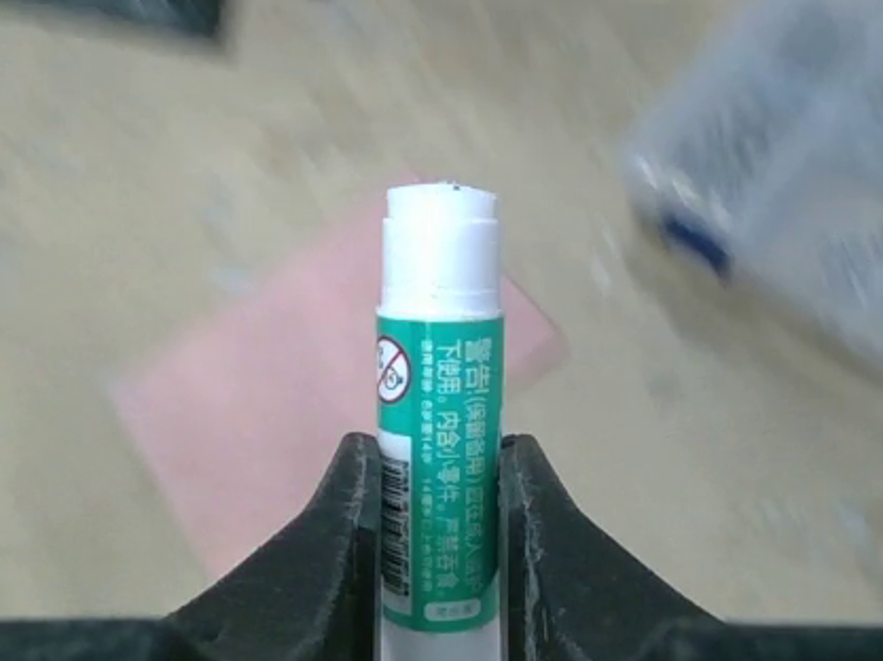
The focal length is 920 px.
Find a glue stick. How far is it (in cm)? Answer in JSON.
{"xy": [441, 331], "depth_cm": 12.9}
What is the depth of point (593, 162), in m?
0.380
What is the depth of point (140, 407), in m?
0.389
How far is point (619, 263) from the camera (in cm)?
36.1
